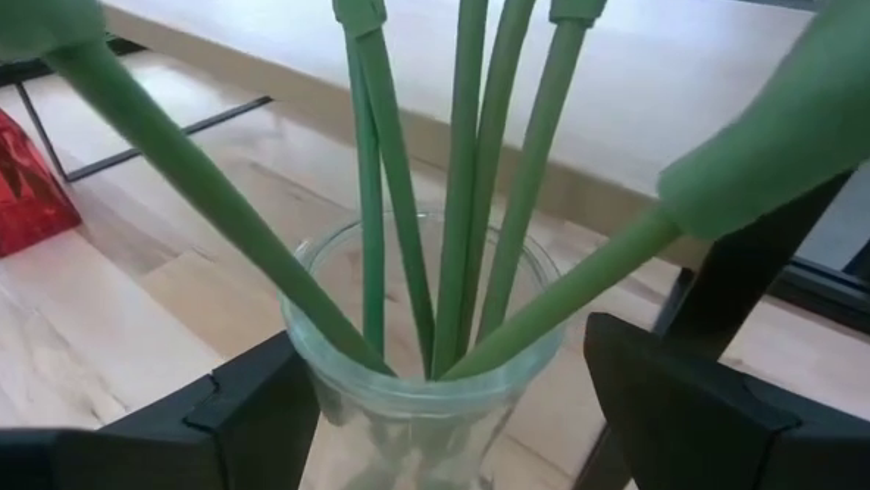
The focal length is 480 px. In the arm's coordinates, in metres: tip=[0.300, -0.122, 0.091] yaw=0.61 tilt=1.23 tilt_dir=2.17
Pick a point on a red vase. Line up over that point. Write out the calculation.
Red vase: at (5, 190)
Going straight down, the gripper lands at: (459, 330)
Offset right in the image: about -0.249 m
Offset up in the image: about 0.161 m
Image right, in the arm's axes = (cos(yaw), sin(yaw)) = (cos(0.61), sin(0.61)) = (0.820, 0.573)
Image up, in the arm's axes = (-sin(yaw), cos(yaw)) = (-0.573, 0.820)
Move = offset right * image right + offset up * image up = -0.249 * (0.820, 0.573) + 0.161 * (-0.573, 0.820) = (-0.296, -0.011) m
Target = tip + move = (0.300, -0.122) + (-0.296, -0.011) = (0.004, -0.133) m
Length of the move = sqrt((-0.296)^2 + (-0.011)^2) = 0.296 m
Lined up already (within 0.02 m)? 0.296 >= 0.02, so no
